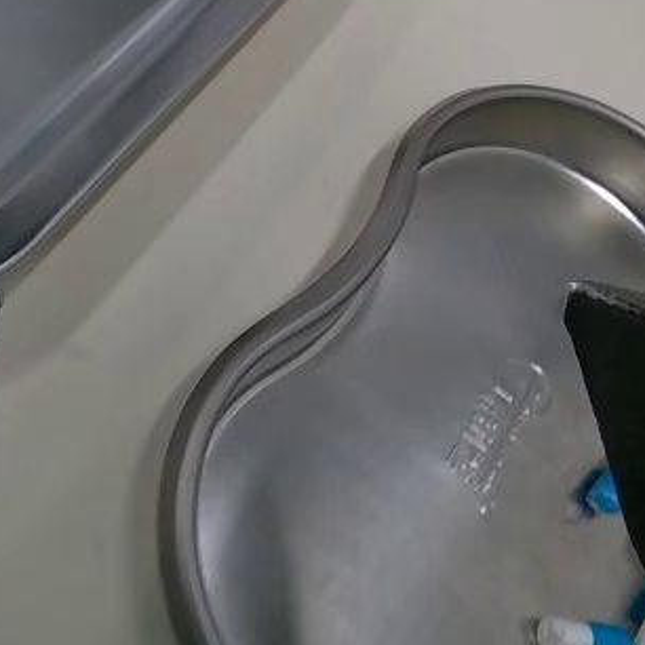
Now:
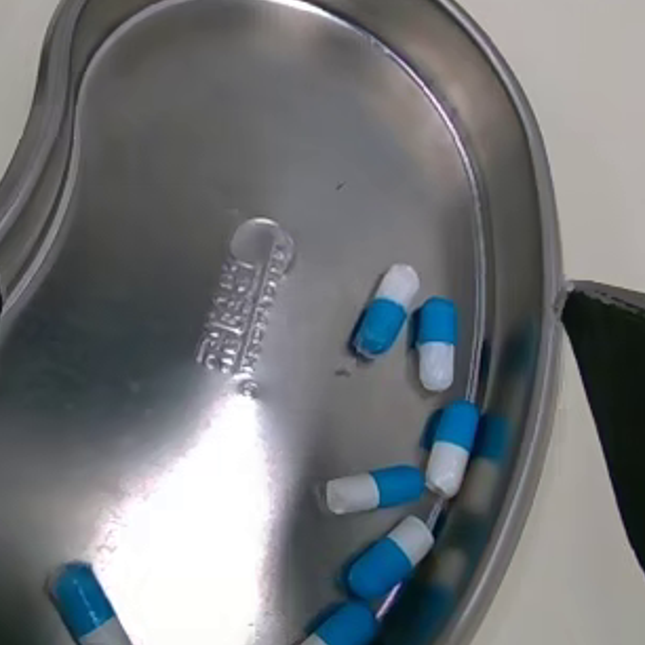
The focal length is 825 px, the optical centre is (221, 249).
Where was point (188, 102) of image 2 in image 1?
[483, 237]
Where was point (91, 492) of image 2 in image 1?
[335, 544]
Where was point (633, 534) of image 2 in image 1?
on the gripper
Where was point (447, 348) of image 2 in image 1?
out of view
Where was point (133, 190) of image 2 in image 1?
[422, 297]
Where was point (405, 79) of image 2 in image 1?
out of view
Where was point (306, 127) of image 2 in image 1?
hidden
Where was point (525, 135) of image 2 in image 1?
out of view
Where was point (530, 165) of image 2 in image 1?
out of view
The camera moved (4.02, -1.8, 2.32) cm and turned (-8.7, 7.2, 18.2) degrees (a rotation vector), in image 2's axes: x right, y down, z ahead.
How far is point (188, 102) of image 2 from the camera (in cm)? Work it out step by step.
In image 1: (483, 237)
Lens distortion: small
Without the rotation = (483, 237) rotated by (8.7, -7.2, -18.2) degrees = (342, 50)
Parallax in x = 342 - 188 = 154 px
Pixels from centre = 342 - 221 = 121 px
Depth = (focal length × move right - pixels from centre × move ahead) / parallax = (825 × 4.02 - 121 × 2.32) / 154 = (3316.5 - 280.72) / 154 = 3035.78 / 154 = 19.7 cm
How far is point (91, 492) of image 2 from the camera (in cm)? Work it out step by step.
In image 1: (335, 544)
Lens distortion: small
Without the rotation = (335, 544) rotated by (8.7, -7.2, -18.2) degrees = (292, 376)
Parallax in x = 292 - 91 = 201 px
Pixels from centre = 292 - 221 = 71 px
Depth = (focal length × move right - pixels from centre × move ahead) / parallax = (825 × 4.02 - 71 × 2.32) / 201 = (3316.5 - 164.72) / 201 = 3151.78 / 201 = 15.7 cm
